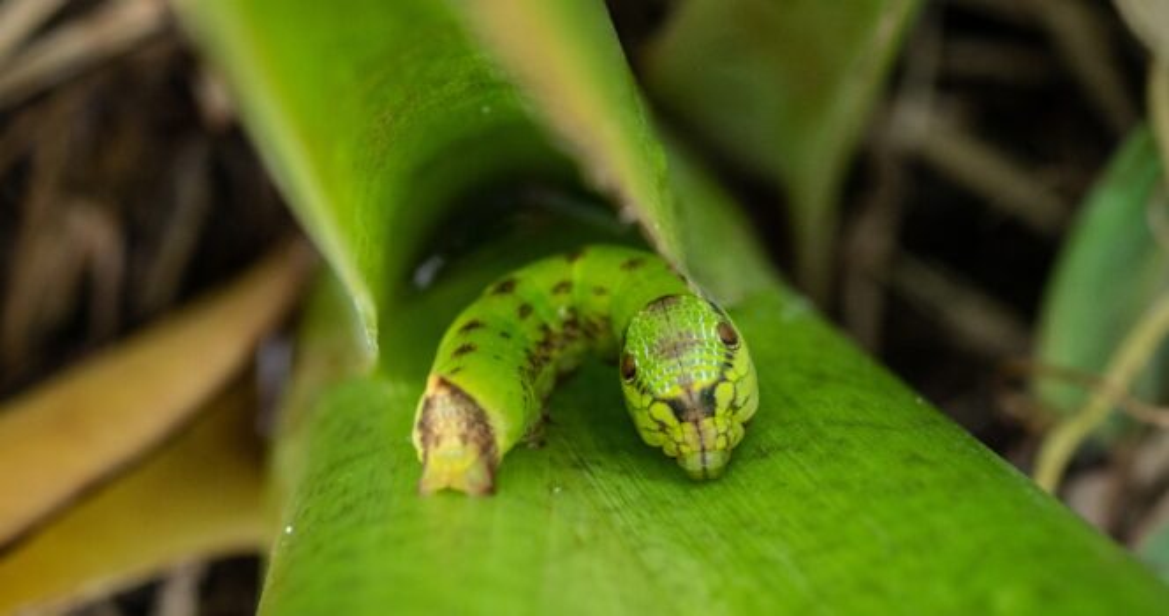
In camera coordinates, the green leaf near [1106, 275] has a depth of 35.8 centimeters.
